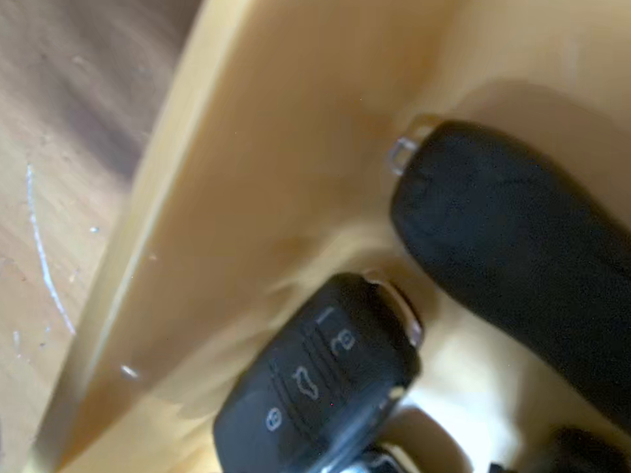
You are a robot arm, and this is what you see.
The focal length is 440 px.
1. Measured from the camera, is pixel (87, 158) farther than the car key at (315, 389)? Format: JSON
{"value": true}
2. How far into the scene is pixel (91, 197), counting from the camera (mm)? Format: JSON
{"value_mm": 153}
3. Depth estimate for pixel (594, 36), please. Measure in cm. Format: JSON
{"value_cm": 8.0}
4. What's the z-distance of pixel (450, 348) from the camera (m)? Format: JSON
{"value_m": 0.103}
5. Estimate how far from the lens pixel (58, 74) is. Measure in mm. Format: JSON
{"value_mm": 152}
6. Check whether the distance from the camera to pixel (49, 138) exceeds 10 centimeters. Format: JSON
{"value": true}
